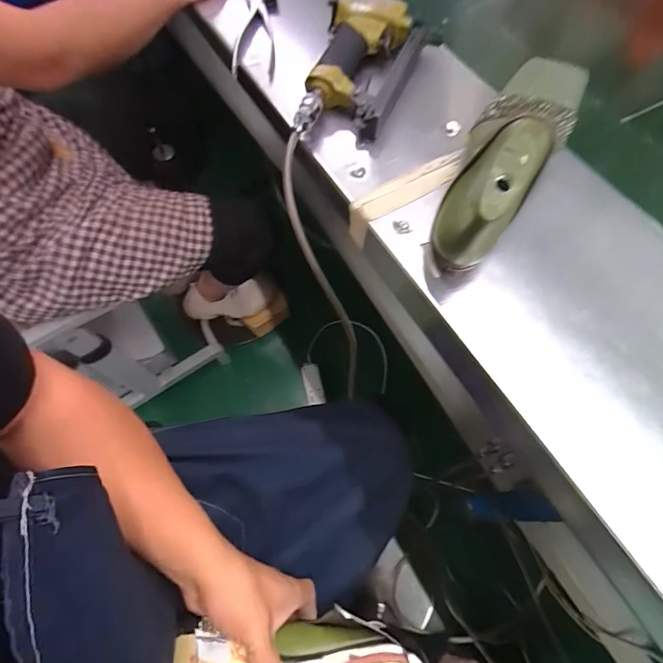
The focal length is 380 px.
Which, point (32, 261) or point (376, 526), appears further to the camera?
point (32, 261)

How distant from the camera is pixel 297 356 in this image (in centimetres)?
115.3

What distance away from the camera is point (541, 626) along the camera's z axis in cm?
72.8

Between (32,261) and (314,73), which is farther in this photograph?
(32,261)

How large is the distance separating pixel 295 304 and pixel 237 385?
316 millimetres

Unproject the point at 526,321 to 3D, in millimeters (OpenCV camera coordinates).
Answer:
(173, -9, 341)

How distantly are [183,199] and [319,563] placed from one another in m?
0.570

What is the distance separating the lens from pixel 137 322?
2.733ft

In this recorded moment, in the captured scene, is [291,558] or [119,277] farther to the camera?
[119,277]

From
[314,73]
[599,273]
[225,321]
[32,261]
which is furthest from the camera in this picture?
[225,321]

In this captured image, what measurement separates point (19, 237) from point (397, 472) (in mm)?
607

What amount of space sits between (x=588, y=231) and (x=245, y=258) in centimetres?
52.9

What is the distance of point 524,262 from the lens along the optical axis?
366mm

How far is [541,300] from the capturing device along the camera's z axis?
35.1cm

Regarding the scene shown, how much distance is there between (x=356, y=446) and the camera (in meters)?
0.468

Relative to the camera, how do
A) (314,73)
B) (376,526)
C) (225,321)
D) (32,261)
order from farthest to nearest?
1. (225,321)
2. (32,261)
3. (376,526)
4. (314,73)

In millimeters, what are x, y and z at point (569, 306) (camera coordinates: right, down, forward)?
(217, -23, 350)

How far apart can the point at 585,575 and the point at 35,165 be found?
114.3cm

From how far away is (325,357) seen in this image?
1.155 metres

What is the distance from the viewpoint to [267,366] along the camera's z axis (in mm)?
1156

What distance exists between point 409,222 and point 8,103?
56.7 cm

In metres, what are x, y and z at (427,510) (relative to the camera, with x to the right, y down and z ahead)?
(0.221, 0.410, 0.881)

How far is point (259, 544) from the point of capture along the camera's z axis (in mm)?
434
